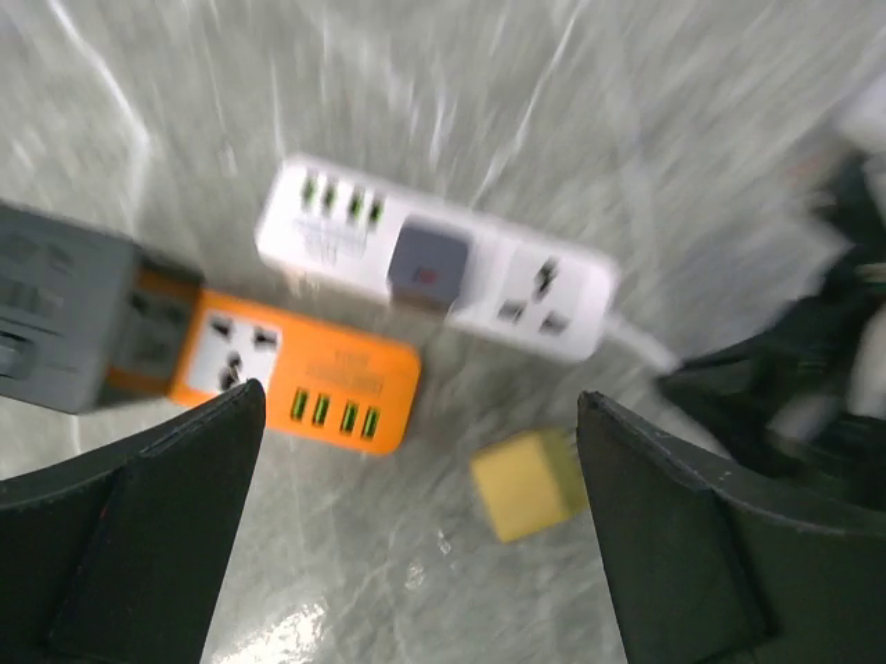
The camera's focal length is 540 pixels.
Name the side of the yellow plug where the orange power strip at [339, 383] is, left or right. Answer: left
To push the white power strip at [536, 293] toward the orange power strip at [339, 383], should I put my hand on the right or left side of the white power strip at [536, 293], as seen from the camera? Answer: right
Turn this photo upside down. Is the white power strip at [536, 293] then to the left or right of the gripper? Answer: left
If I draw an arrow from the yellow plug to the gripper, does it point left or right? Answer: left
